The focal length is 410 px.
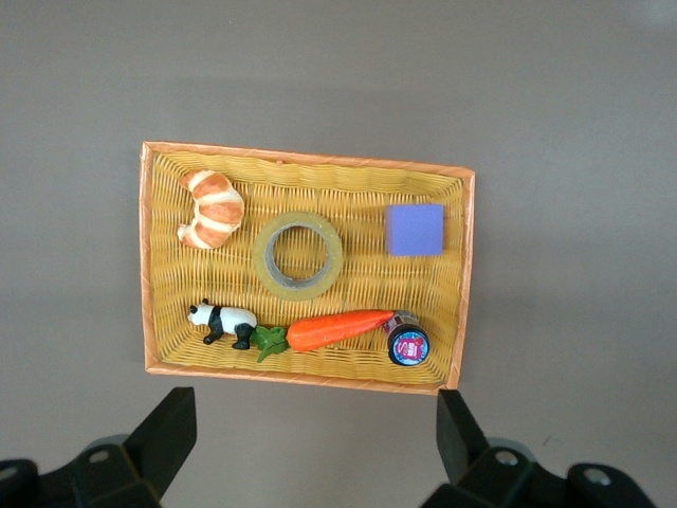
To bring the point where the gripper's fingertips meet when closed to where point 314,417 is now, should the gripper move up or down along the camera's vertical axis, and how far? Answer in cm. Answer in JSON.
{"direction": "down", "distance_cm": 16.5}

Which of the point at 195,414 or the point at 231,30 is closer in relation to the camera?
the point at 195,414

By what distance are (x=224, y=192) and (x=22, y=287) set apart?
0.321 metres

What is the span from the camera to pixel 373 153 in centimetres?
53.8

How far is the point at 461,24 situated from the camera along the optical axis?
1.700 ft

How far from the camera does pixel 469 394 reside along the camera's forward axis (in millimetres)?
583

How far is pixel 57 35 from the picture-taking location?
1.685 ft

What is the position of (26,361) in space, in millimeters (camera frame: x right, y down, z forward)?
(-440, 144, 568)

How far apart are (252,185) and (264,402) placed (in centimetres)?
30.4

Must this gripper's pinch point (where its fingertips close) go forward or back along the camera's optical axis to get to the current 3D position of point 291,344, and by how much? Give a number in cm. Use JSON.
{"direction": "forward", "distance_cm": 37.1}

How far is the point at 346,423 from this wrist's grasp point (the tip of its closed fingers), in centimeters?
45.7

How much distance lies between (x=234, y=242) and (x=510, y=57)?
17.04 inches

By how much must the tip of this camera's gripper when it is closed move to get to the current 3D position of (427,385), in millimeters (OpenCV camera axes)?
(119, 99, 353)

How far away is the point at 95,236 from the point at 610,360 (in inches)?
28.96

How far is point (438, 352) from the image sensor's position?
0.531 meters

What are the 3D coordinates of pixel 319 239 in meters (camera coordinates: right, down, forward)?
(-0.029, -0.025, 0.550)

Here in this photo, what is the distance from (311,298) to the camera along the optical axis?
514 mm

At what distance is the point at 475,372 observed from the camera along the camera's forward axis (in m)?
0.578

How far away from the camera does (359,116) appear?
53.1 centimetres

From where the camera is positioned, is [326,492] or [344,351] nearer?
[344,351]

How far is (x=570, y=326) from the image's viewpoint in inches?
22.50

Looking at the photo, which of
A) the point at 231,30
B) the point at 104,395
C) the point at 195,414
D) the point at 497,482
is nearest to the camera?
the point at 497,482

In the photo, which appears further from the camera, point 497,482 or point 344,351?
point 344,351

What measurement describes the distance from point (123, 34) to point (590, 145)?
2.042ft

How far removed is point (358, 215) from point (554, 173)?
269mm

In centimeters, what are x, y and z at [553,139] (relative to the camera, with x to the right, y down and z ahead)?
(28.0, -15.8, 53.8)

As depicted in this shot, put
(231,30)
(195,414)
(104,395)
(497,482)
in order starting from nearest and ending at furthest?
(497,482)
(195,414)
(231,30)
(104,395)
